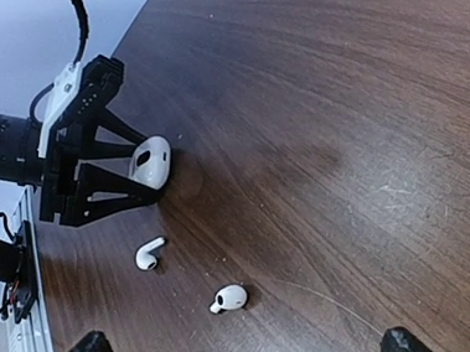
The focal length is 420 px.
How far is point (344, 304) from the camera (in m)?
0.196
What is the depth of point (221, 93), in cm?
37.0
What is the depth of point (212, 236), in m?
0.293
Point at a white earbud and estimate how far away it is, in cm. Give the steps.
Location: (232, 295)
Opposite edges: (214, 301), (247, 294)
Apparent size = sqrt((247 - 214)^2 + (301 - 294)^2) = 34 px
Actual size ≈ 2.0 cm
Distance = focal length * actual size / apparent size = 420 * 2.0 / 34 = 24.7 cm
